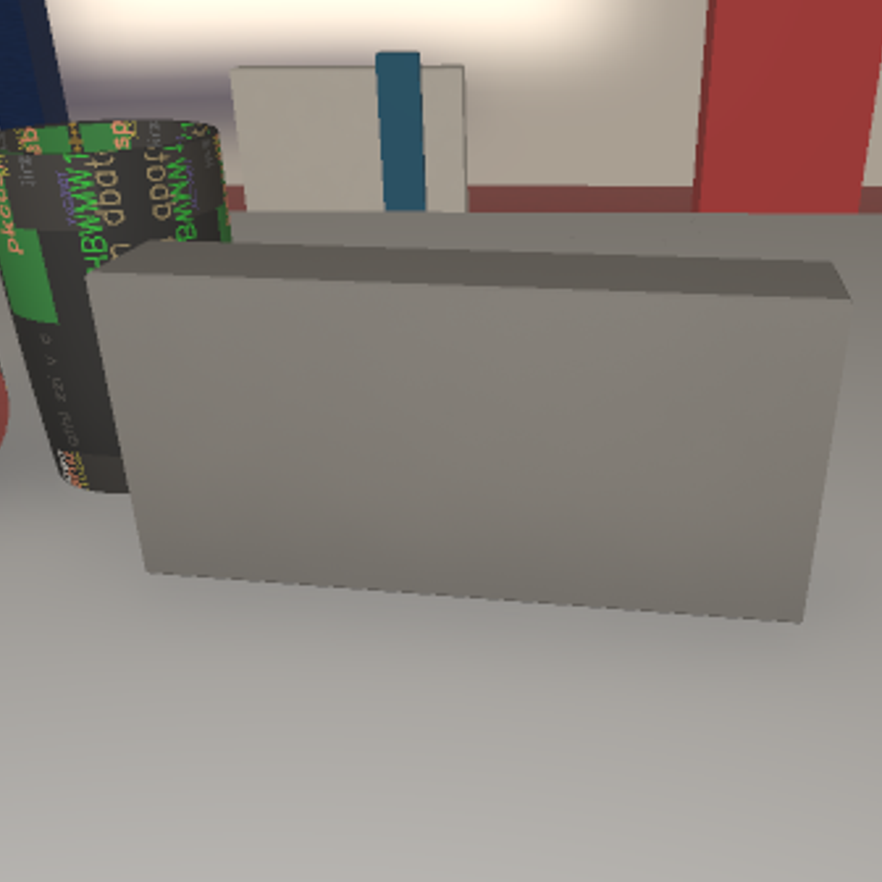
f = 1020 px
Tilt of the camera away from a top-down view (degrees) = 66
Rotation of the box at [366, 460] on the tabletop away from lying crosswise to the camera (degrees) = 12
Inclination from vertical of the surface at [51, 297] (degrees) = 1
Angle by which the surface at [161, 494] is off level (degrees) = 90
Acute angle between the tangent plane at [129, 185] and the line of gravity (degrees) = 0
